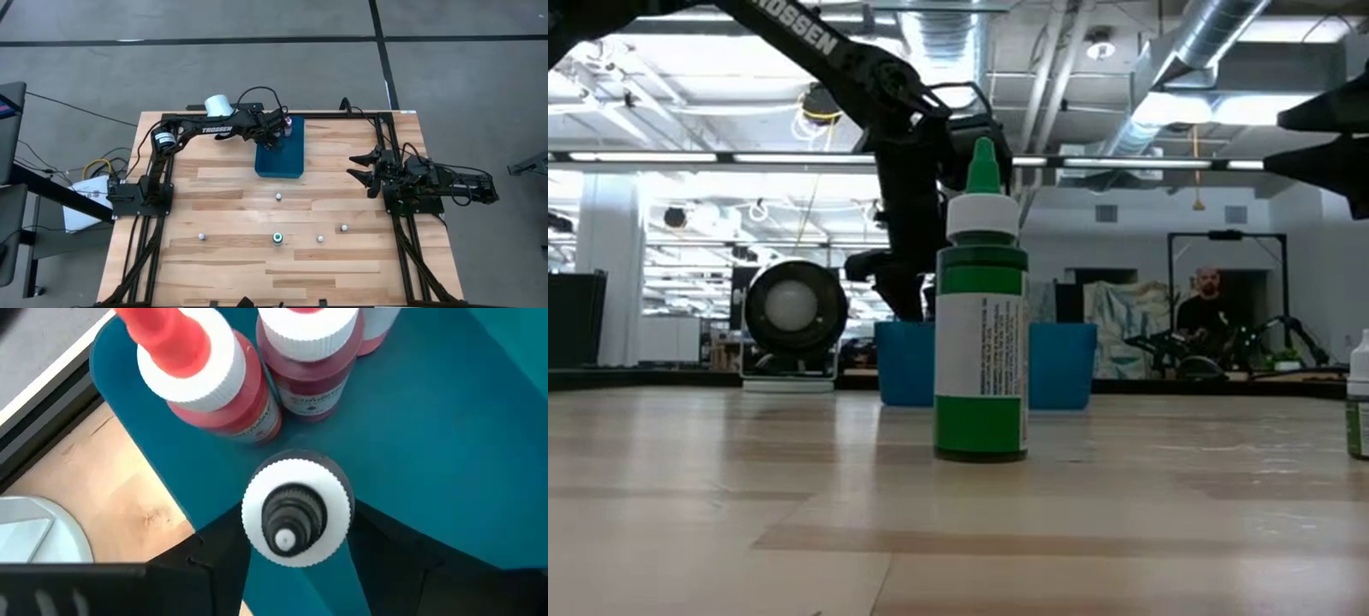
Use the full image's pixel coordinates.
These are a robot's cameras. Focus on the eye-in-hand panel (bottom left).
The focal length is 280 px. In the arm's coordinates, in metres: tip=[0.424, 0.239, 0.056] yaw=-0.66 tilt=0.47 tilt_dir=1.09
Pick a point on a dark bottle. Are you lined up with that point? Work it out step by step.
Dark bottle: pixel (296, 512)
Spot straight below the gripper: (301, 512)
Offset right in the image ~ -0.001 m
Offset up in the image ~ 0.003 m
Image right, in the arm's axes = (cos(yaw), sin(yaw)) = (cos(-0.66), sin(-0.66)) = (0.790, -0.613)
Image up, in the arm's axes = (-sin(yaw), cos(yaw)) = (0.613, 0.790)
Move = offset right * image right + offset up * image up = -0.001 * (0.790, -0.613) + 0.003 * (0.613, 0.790) = (0.001, 0.003) m
New position = tip + move = (0.424, 0.239) + (0.001, 0.003) = (0.425, 0.242) m
Distance to move = sqrt(0.001**2 + 0.003**2) = 0.003 m
Lined up (within 0.02 m)? 0.003 < 0.02, so yes
